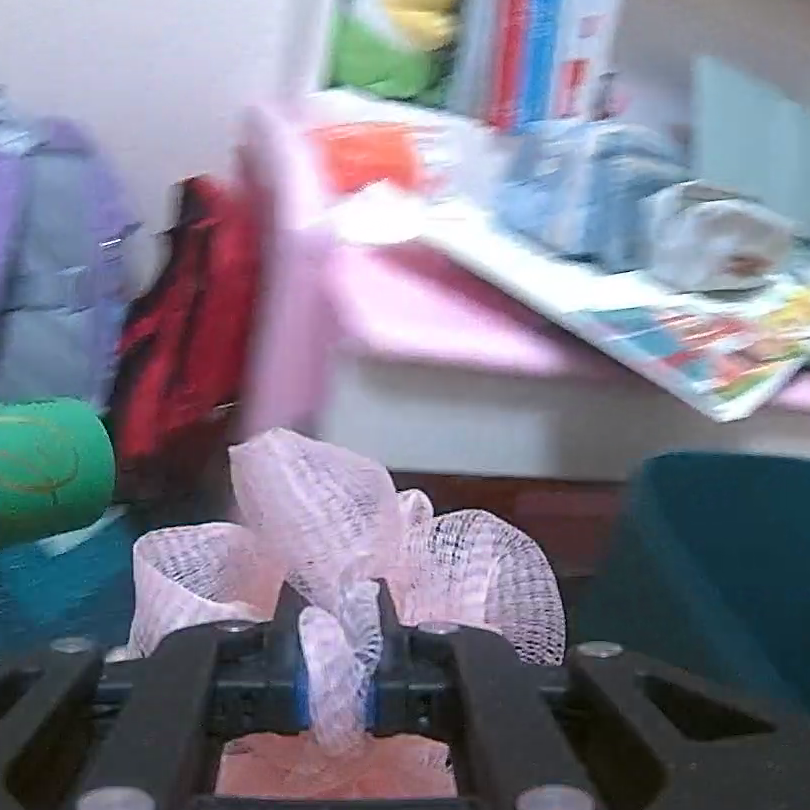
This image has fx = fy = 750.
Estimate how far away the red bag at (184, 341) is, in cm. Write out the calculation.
True size ~ 33.7 cm
Endpoints: (159, 496), (212, 177)
Size in pixels = sqrt((212 - 159)**2 + (496 - 177)**2) = 323 px
Depth = focal length * true size / size in pixels = 750 * 33.7 / 323 = 78.3 cm
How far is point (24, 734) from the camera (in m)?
0.066
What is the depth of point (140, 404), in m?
0.728
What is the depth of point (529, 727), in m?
0.070
